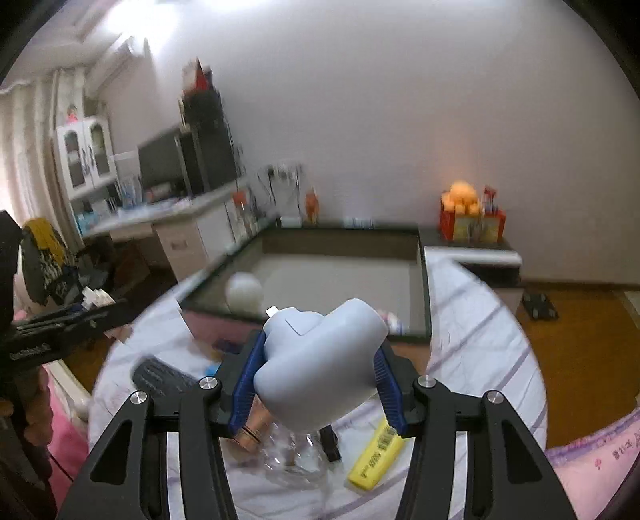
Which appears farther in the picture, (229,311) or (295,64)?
(295,64)

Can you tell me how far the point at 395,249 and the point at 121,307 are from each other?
0.368 metres

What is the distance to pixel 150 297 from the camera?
176.5 centimetres

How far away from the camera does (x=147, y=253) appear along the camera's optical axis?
2046 mm

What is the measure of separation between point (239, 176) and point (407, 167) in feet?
3.172

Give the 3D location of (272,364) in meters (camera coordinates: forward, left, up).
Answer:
(0.090, 0.016, -0.035)

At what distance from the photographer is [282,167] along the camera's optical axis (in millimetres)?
1294

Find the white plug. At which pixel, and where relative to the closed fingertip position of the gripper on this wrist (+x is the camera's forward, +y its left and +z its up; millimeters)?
[316, 364], offset (-44, 1, 4)

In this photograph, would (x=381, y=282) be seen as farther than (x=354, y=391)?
Yes

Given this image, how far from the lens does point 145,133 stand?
4.432ft

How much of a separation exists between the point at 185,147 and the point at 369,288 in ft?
3.883

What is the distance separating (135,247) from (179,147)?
4.982ft

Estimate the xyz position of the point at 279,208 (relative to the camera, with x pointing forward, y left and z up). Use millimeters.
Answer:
(1438, 214, 396)

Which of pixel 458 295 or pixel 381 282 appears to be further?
pixel 381 282

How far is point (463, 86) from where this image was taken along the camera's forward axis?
796mm

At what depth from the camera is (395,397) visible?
0.070 metres

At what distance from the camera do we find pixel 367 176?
121.9 centimetres

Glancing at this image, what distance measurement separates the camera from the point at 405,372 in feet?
0.263
